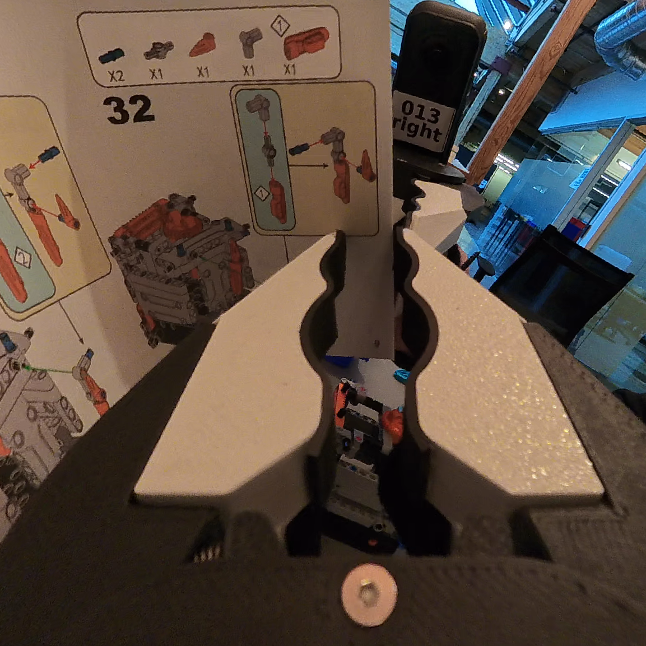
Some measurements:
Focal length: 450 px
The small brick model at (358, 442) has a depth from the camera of 32.6 centimetres.
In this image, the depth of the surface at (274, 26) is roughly 11.7 centimetres.
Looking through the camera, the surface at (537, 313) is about 203.4 centimetres away.
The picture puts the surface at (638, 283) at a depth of 309.7 centimetres.
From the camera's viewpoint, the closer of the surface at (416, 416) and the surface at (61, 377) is the surface at (416, 416).
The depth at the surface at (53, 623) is 5.8 centimetres.
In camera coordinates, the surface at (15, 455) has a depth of 9.6 centimetres.
